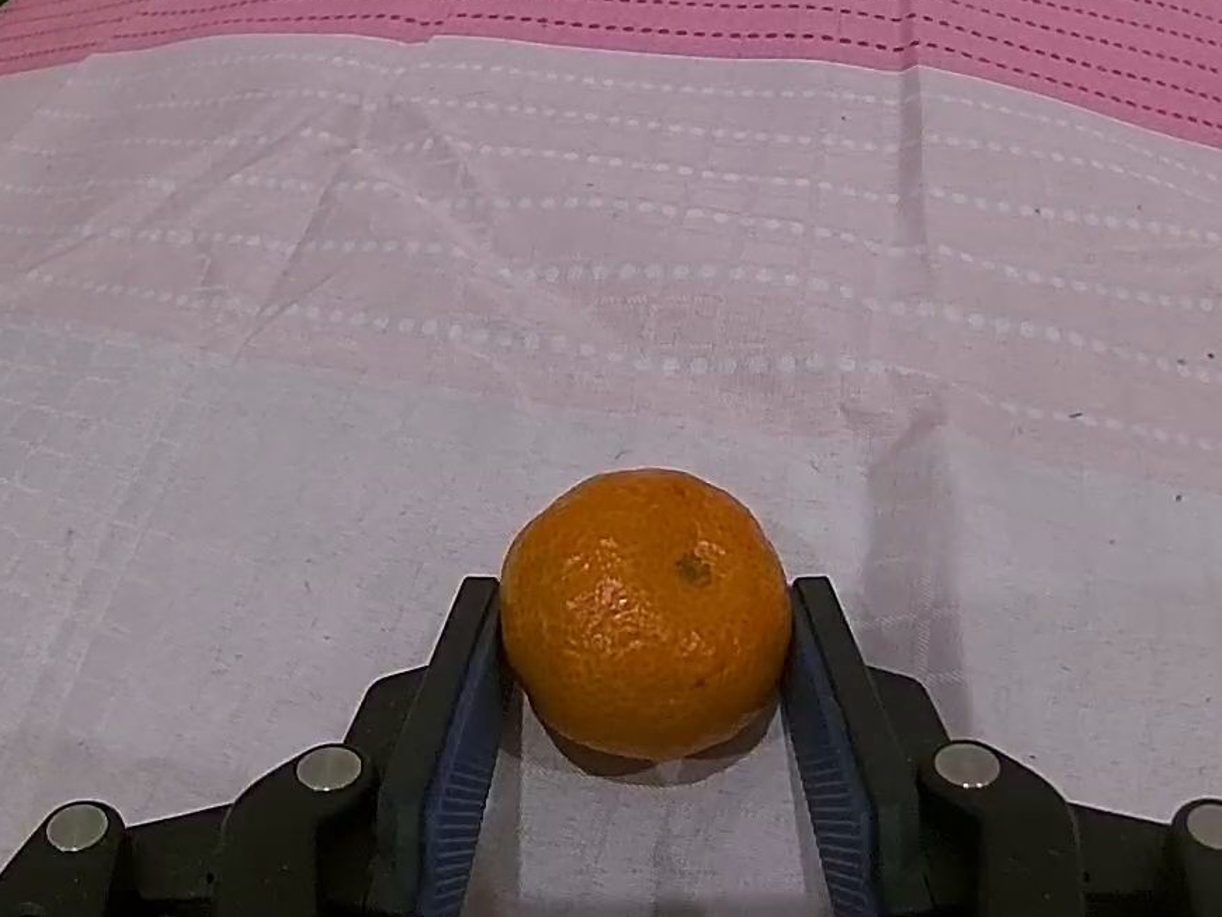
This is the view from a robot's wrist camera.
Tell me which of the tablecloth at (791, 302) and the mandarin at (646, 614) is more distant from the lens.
tablecloth
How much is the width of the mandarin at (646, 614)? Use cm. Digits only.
3.7
